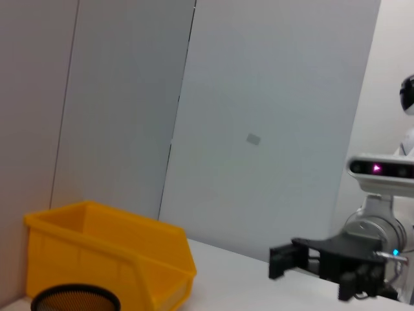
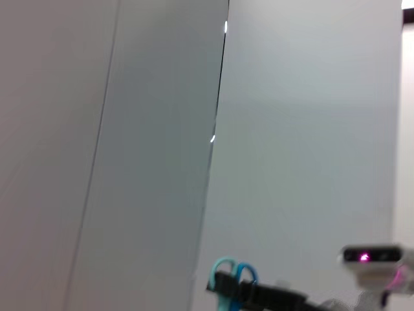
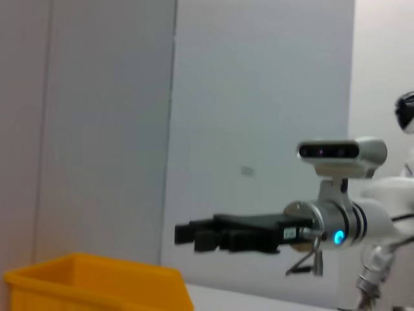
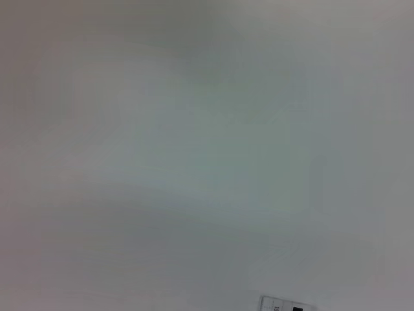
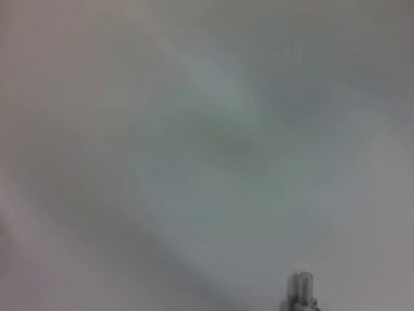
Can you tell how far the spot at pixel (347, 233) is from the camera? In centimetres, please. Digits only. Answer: 19
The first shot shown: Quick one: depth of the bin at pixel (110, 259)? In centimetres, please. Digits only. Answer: 50
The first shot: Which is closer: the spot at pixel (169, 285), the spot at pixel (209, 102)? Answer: spot at pixel (169, 285)
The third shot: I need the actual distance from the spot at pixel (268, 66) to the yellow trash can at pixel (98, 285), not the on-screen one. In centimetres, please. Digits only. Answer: 58
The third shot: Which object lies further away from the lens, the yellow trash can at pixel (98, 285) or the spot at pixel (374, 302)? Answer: spot at pixel (374, 302)
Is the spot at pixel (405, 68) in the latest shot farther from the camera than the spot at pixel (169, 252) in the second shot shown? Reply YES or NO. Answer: NO.
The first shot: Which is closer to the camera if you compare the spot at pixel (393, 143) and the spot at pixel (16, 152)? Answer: spot at pixel (16, 152)
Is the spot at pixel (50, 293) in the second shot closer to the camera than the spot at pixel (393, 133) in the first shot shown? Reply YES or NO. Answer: YES.
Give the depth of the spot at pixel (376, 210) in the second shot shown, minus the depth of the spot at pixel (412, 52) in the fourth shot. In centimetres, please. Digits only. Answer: 54
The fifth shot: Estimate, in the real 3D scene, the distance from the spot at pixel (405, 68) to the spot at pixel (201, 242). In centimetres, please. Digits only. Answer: 13
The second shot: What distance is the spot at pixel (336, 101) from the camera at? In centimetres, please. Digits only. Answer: 88
